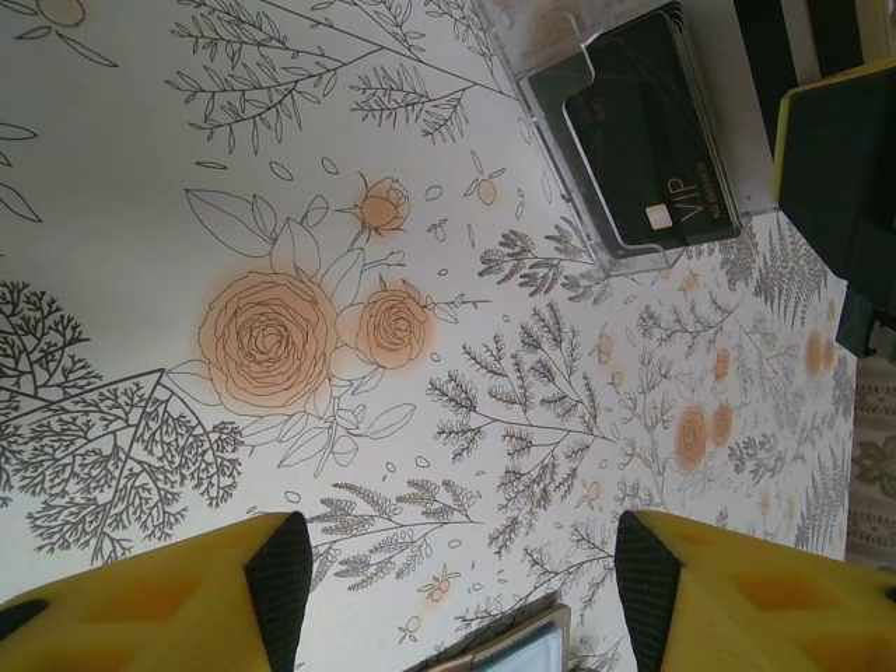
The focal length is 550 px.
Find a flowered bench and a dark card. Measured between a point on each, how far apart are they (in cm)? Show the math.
Flowered bench: pixel (280, 210), depth ~ 15.4 cm
Dark card: pixel (651, 154), depth ~ 19.5 cm
Difference in the image plane ~ 12.4 cm
Depth difference = 19.5 - 15.4 = 4.1 cm
Distance = sqrt(difference in the image plane**2 + depth difference**2) = sqrt(12.4**2 + 4.1**2) = 13.1 cm
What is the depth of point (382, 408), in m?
0.18
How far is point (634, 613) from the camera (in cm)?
8.5
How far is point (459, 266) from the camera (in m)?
0.20
